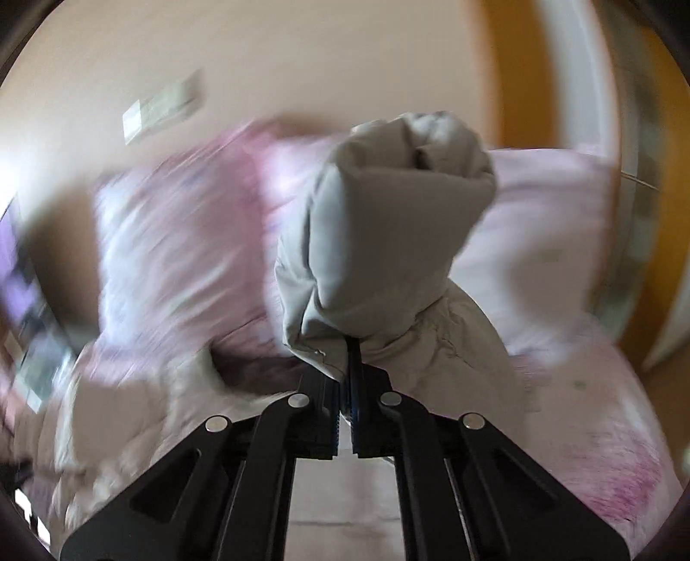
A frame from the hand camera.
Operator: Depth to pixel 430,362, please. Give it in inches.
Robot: About 4.9 inches.
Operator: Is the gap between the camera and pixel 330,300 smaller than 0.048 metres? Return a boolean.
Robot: False
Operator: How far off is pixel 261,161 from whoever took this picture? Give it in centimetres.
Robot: About 34.3 centimetres.
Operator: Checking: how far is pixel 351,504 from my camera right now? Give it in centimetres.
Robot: About 17.3 centimetres.
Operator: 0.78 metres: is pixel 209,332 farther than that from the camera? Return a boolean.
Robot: False
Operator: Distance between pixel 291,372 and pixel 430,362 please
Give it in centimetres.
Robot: About 24.5 centimetres.
